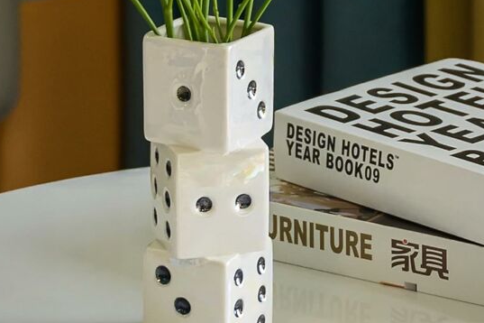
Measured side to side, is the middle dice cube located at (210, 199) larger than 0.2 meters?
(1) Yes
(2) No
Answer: (2)
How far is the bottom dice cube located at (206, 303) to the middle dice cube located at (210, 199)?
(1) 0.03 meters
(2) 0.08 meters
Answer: (2)
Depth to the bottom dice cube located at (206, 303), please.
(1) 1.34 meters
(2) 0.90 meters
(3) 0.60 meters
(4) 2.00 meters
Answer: (1)
